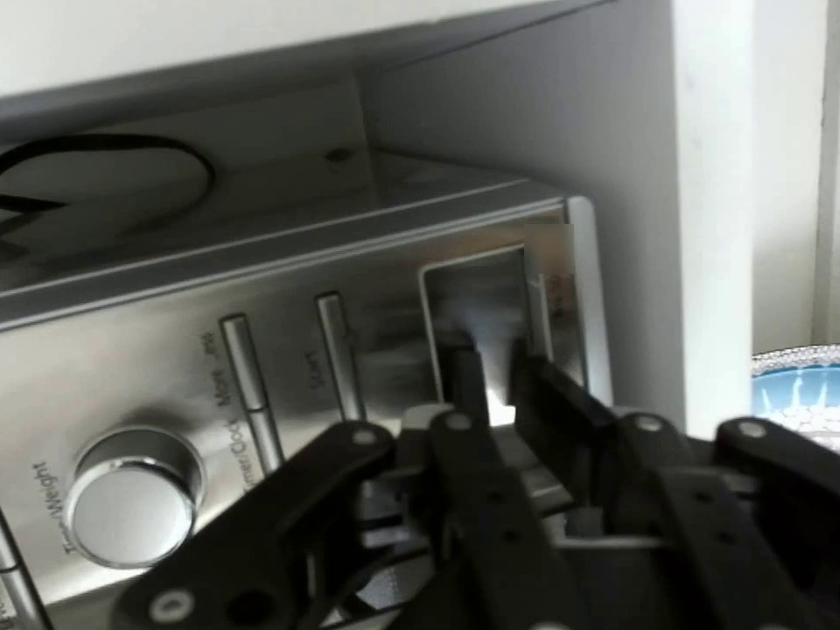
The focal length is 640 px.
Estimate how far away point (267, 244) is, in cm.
15.3
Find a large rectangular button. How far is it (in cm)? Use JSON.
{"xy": [238, 339], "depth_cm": 13.8}
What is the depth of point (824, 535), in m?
0.104
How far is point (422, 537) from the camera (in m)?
0.128
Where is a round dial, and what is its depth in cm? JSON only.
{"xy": [137, 479], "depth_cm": 12.9}
